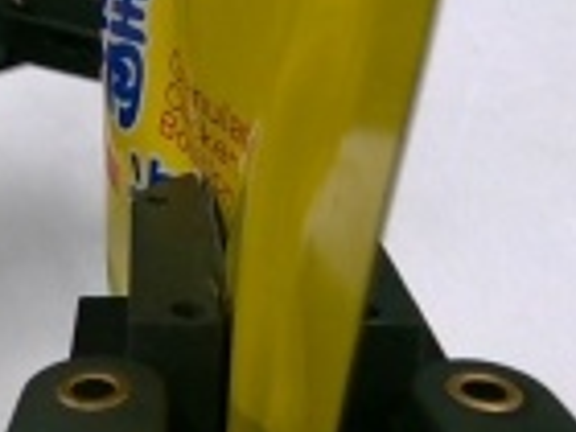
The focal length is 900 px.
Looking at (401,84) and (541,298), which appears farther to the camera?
(541,298)

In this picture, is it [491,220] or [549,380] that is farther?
[491,220]

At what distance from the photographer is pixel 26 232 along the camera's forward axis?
343 millimetres

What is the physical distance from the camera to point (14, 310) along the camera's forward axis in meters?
0.306

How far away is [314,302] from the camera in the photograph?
68 mm

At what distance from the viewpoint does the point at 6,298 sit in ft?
1.022

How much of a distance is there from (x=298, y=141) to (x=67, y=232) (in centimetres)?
28.9

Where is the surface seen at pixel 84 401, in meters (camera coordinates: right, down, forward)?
(-0.017, 0.015, 0.071)

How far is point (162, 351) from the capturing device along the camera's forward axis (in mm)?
78

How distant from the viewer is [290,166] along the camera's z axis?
0.068m

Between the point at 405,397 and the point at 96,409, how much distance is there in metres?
0.026

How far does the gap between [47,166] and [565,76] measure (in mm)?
239

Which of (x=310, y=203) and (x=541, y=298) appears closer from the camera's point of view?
(x=310, y=203)

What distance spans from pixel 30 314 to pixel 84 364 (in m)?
0.241

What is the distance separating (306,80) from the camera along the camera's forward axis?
64mm

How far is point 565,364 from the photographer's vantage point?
0.933 ft

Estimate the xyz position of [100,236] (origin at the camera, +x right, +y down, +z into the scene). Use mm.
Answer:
(-72, 8, 338)

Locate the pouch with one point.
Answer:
(298, 34)
